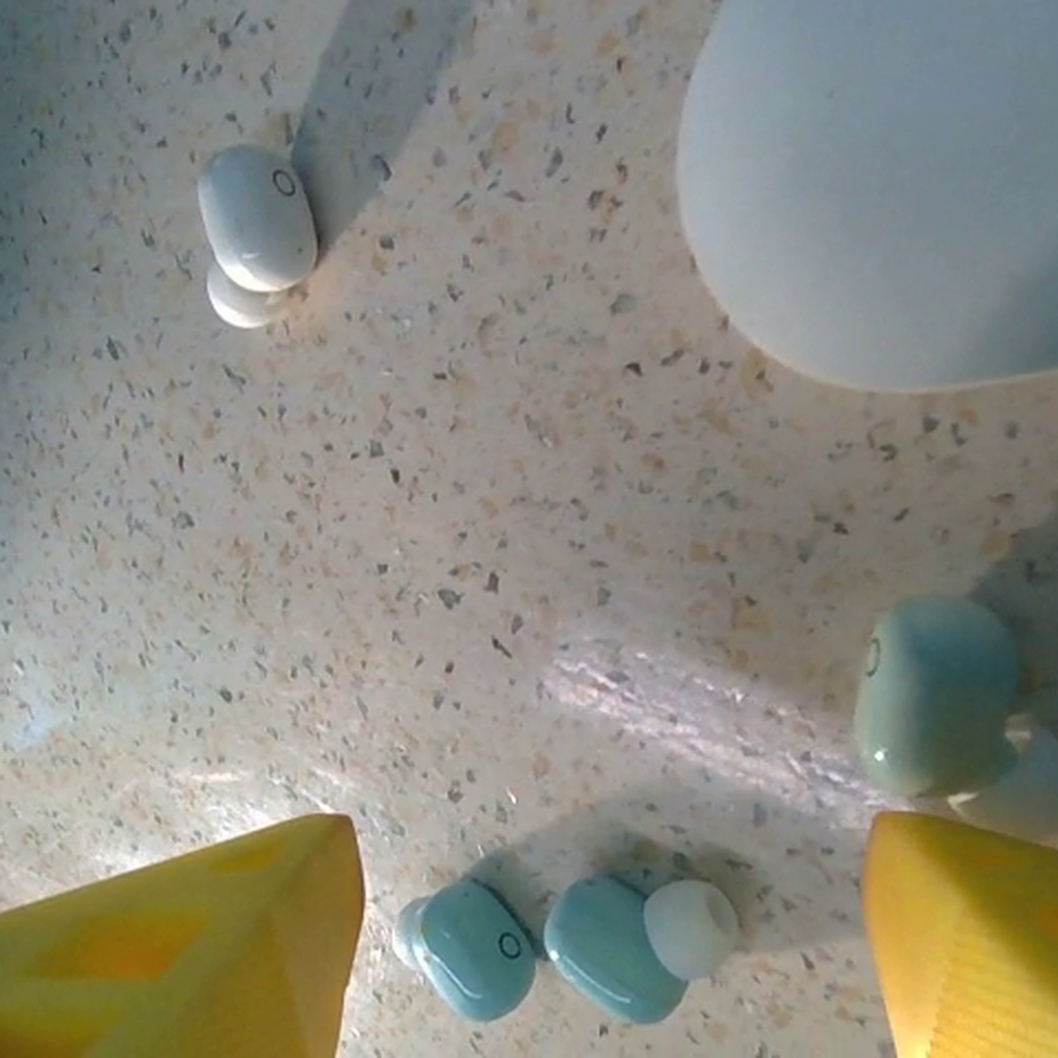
Operator: Would cropping away the right half of this picture keep the pale green earbud @ (931, 695) in view?
Robot: no
Operator: Which direction, right or left, should a viewer glance to move from the pale green earbud @ (931, 695) over to the white earbud @ (258, 214) in this picture?
Robot: left
